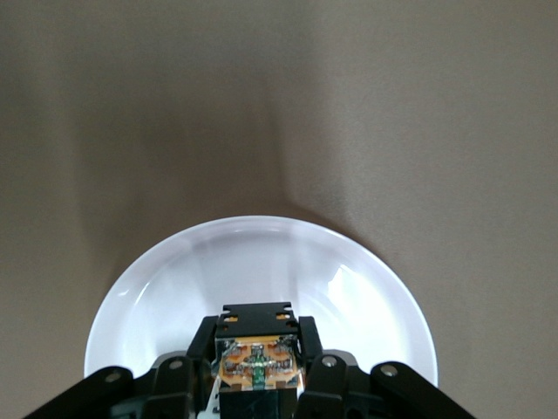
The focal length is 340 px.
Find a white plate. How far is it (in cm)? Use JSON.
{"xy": [237, 259], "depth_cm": 17.4}
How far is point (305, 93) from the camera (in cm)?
16.8
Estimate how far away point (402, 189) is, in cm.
17.5
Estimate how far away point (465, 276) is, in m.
0.182
